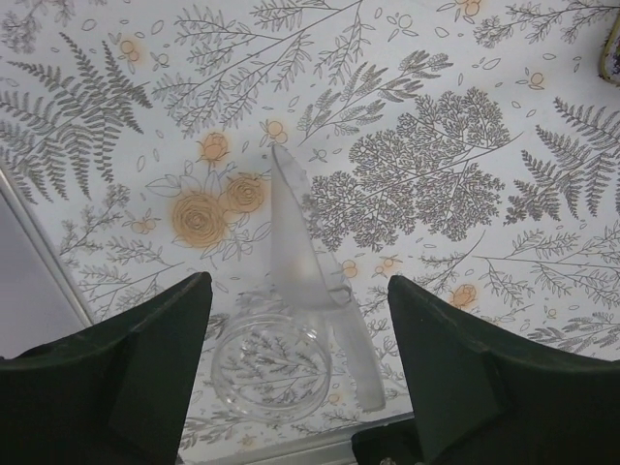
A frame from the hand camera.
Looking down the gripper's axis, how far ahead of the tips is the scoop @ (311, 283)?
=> 7.5 cm
